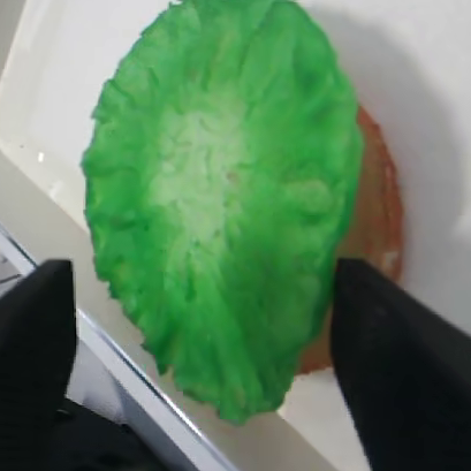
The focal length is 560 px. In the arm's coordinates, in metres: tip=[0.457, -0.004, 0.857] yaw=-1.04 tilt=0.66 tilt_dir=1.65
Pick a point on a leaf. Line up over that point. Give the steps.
Leaf: pixel (219, 187)
Spot straight below the gripper: (224, 286)
Error right in the picture ≈ -0.002 m
Error up in the picture ≈ 0.023 m
Picture right, in the arm's axes = (cos(yaw), sin(yaw)) = (cos(-1.04), sin(-1.04)) = (0.506, -0.862)
Picture up, in the arm's axes = (-sin(yaw), cos(yaw)) = (0.862, 0.506)
Move = error right × picture right + error up × picture up = -0.002 × (0.506, -0.862) + 0.023 × (0.862, 0.506) = (0.019, 0.013) m
Target = tip + move = (0.457, -0.004) + (0.019, 0.013) = (0.476, 0.009) m
Length of the move = √(0.019² + 0.013²) = 0.023 m
Lined up to begin with (within 0.02 m)? 0.023 ≥ 0.02, so no
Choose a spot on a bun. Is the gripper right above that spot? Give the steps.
Bun: pixel (386, 211)
Spot straight below the gripper: (224, 286)
Error right in the picture ≈ 0.021 m
Error up in the picture ≈ 0.013 m
Picture right, in the arm's axes = (cos(yaw), sin(yaw)) = (cos(-1.04), sin(-1.04)) = (0.506, -0.862)
Picture up, in the arm's axes = (-sin(yaw), cos(yaw)) = (0.862, 0.506)
Move = error right × picture right + error up × picture up = 0.021 × (0.506, -0.862) + 0.013 × (0.862, 0.506) = (0.022, -0.012) m
Target = tip + move = (0.457, -0.004) + (0.022, -0.012) = (0.479, -0.016) m
Length of the move = √(0.022² + (-0.012)²) = 0.025 m
Lined up (within 0.02 m)? 0.025 ≥ 0.02, so no
